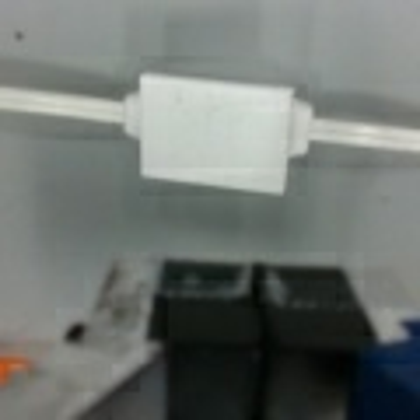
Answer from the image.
Q1. Please report the distance between the lens and the white block at (x=222, y=134). I need it in centimeters. Digits only.
A1. 15.2

Q2. The white block at (x=222, y=134) — how long is it? I need it in centimeters. Digits only.
A2. 4.4

Q3. Determine the physical width of the white block at (x=222, y=134). I need it in centimeters. Digits only.
A3. 2.9

